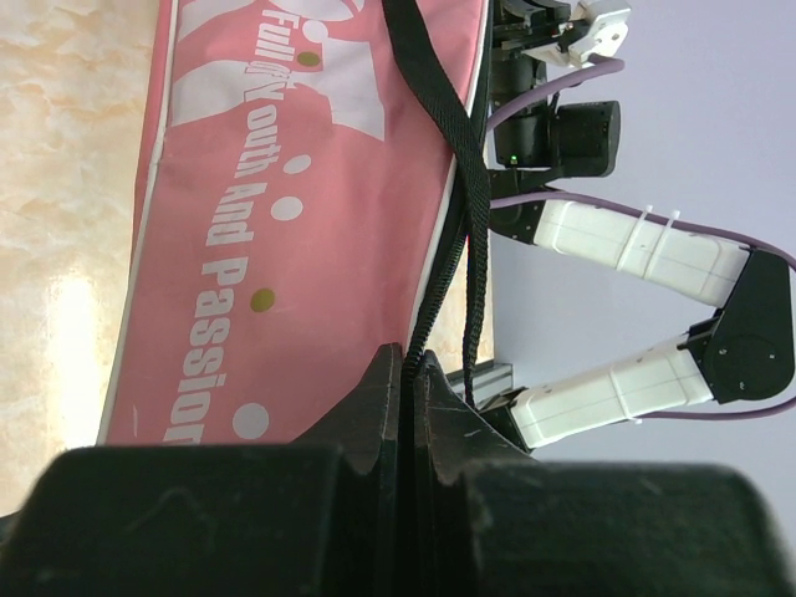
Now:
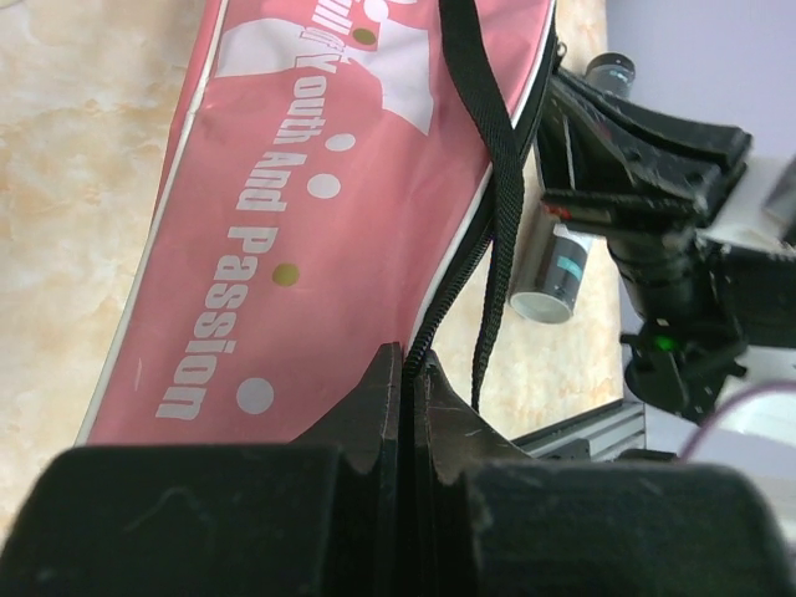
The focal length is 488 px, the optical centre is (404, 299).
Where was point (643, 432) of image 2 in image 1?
[510, 388]
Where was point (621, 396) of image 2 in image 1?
[492, 357]
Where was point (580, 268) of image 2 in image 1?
hidden
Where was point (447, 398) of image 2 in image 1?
on the gripper
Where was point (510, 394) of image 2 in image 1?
hidden
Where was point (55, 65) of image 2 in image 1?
out of view
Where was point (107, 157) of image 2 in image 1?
out of view
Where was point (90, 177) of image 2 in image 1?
out of view
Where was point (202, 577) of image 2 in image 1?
on the gripper
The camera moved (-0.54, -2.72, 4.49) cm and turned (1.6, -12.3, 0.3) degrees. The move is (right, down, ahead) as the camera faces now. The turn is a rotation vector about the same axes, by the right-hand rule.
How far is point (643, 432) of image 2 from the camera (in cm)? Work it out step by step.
In image 1: (510, 388)
Lens distortion: small
Corrected for the turn = (510, 388) rotated by (-1.6, 12.3, -0.3) degrees = (629, 409)
Disparity in y = 409 - 432 = -23 px
Pixels from centre = 409 - 299 = 110 px
Depth = (focal length · move down - pixels from centre · move ahead) / disparity = (488 · (-2.72) - 110 · 4.49) / (-23) = (-1327.36 - 493.9) / (-23) = -1821.26 / (-23) = 79.2 cm
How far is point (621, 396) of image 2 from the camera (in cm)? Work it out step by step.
In image 1: (492, 357)
Lens distortion: small
Corrected for the turn = (492, 357) rotated by (-1.6, 12.3, -0.3) degrees = (607, 374)
Disparity in y = 374 - 396 = -22 px
Pixels from centre = 374 - 299 = 75 px
Depth = (focal length · move down - pixels from centre · move ahead) / disparity = (488 · (-2.72) - 75 · 4.49) / (-22) = (-1327.36 - 336.75) / (-22) = -1664.11 / (-22) = 75.6 cm
